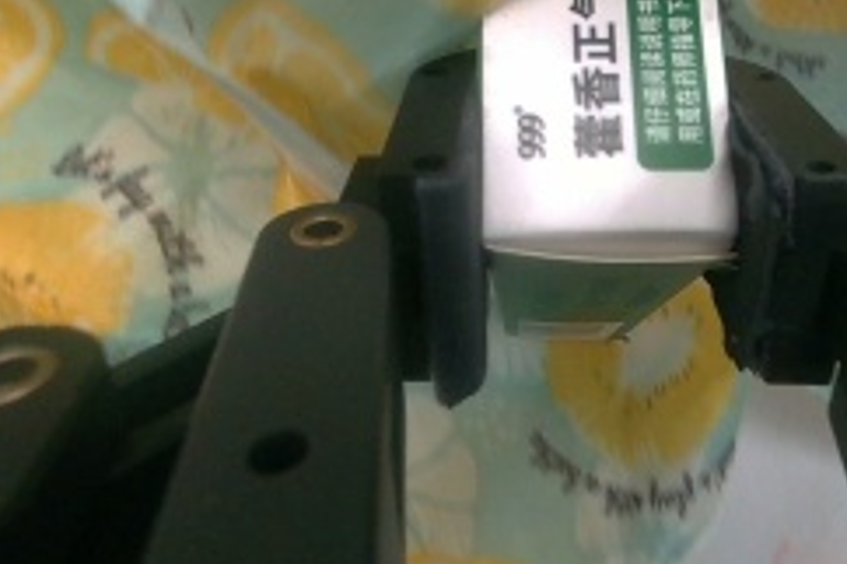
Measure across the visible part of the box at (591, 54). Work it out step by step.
Actual span ≈ 2.5 cm
Edge pixels: (484, 54), (722, 54)
Span in the image = 722 - 484 = 238 px
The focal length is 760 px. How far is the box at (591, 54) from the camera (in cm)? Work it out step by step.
Depth = focal length × actual span / span in the image = 760 × 2.5 / 238 = 8.0 cm
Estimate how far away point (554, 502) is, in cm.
15.3
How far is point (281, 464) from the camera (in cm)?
5.5
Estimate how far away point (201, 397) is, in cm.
5.7
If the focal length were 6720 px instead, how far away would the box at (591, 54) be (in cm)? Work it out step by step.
Depth = focal length × actual span / span in the image = 6720 × 2.5 / 238 = 70.6 cm
